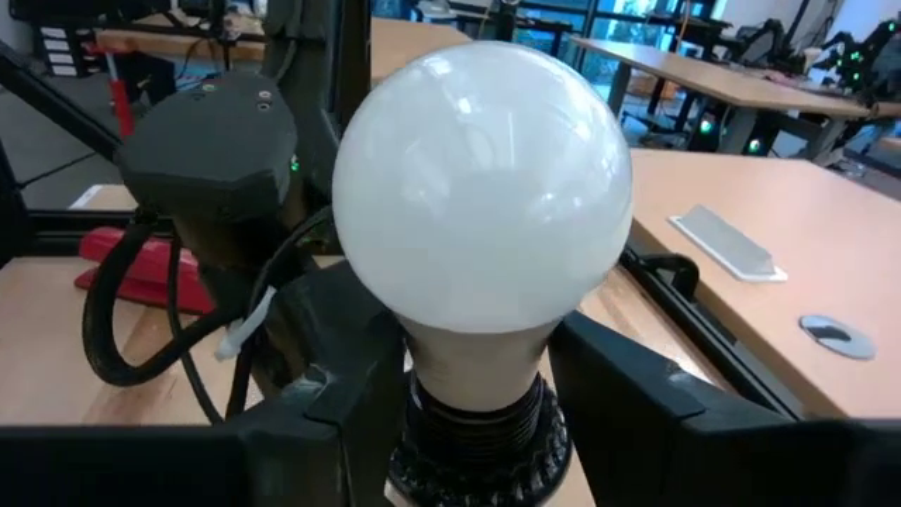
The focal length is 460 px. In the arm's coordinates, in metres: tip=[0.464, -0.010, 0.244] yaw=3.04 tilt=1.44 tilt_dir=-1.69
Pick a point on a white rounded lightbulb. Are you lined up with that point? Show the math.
White rounded lightbulb: at (484, 211)
Going straight down, the gripper lands at: (493, 326)
Gap right in the picture ≈ -0.009 m
Gap up in the picture ≈ -0.021 m (as if seen from straight overhead; perspective puts the point's pixel above the landing spot)
Picture right, in the arm's axes = (cos(yaw), sin(yaw)) = (cos(3.04), sin(3.04)) = (-0.995, 0.101)
Picture up, in the arm's axes = (-sin(yaw), cos(yaw)) = (-0.101, -0.995)
Move = gap right * picture right + gap up * picture up = -0.009 * (-0.995, 0.101) + (-0.021) * (-0.101, -0.995) = (0.011, 0.020) m
Target = tip + move = (0.464, -0.010) + (0.011, 0.020) = (0.475, 0.010) m
Distance to move = sqrt(0.011^2 + 0.020^2) = 0.023 m
Lined up (within 0.02 m)? 0.023 >= 0.02, so no
